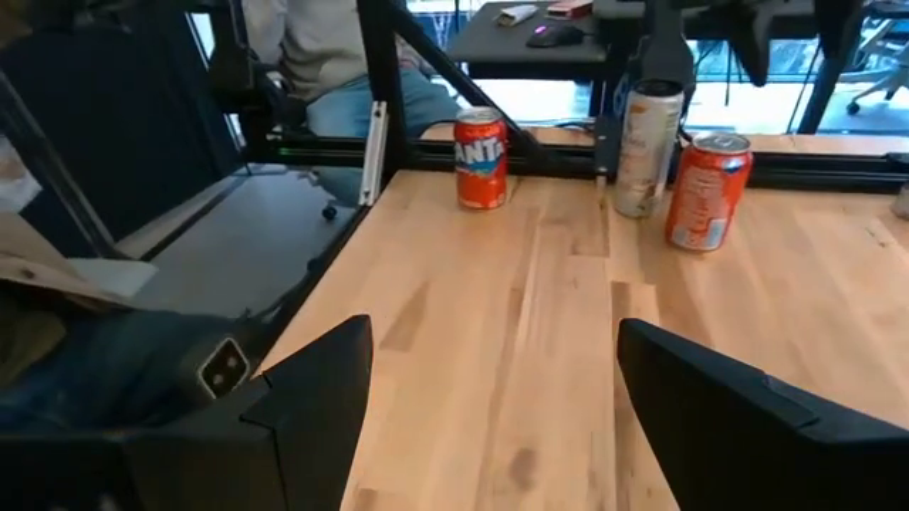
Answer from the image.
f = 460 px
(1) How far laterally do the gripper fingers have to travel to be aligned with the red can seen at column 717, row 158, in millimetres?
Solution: 237 millimetres to the right to line up with the red can seen at column 717, row 158.
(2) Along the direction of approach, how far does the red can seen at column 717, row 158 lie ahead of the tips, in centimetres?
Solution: 35.7 centimetres forward.
